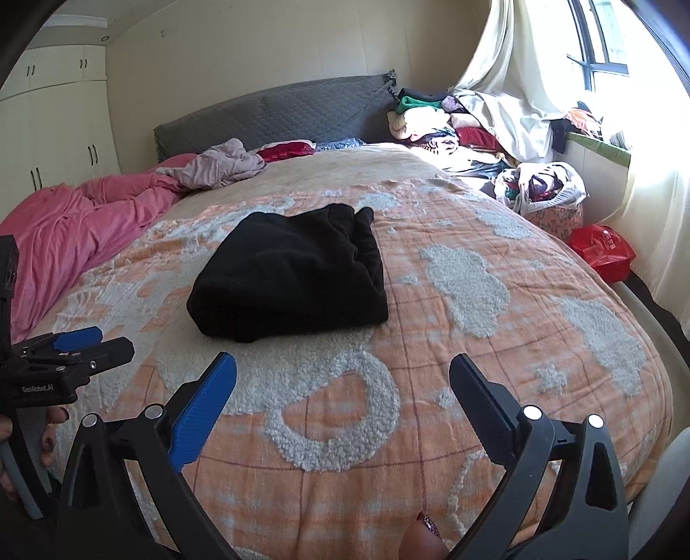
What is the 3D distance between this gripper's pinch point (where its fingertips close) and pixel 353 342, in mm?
100

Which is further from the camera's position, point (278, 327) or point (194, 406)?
point (278, 327)

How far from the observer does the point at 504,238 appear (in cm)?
34.8

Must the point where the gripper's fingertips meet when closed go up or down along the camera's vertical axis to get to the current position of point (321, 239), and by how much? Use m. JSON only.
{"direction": "up", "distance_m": 0.085}

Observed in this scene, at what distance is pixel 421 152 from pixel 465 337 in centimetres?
147.4

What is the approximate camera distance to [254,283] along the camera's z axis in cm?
22.4

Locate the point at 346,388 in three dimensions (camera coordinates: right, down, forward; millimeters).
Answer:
(3, 81, 191)

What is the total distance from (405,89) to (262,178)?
122.6 centimetres

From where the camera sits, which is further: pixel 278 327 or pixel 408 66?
pixel 408 66

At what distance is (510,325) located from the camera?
214 mm

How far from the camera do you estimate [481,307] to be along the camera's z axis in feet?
0.78

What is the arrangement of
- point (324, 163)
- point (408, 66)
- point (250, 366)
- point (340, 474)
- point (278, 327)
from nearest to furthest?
point (340, 474) → point (250, 366) → point (278, 327) → point (324, 163) → point (408, 66)

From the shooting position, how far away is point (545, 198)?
3.392ft

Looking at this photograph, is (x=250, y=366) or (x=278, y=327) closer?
(x=250, y=366)

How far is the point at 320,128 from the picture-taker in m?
1.82

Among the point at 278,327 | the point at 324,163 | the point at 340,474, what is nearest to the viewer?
the point at 340,474

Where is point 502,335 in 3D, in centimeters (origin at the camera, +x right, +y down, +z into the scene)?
(14.5, 4.8, 20.6)

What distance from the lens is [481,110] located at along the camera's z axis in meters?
1.29

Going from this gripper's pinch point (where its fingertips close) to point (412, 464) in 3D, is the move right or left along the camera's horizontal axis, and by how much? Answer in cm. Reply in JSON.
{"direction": "right", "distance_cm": 4.2}

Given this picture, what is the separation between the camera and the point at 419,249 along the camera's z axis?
35.5 centimetres

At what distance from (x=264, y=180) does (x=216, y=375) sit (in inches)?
42.39

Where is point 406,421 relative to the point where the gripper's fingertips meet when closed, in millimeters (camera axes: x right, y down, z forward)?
(42, 58, 29)

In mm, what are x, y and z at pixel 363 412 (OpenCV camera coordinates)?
(15, 92, 172)

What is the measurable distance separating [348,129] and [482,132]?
40.28 inches

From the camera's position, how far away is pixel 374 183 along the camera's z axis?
2.331ft

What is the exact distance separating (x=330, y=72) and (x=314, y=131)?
0.64 meters
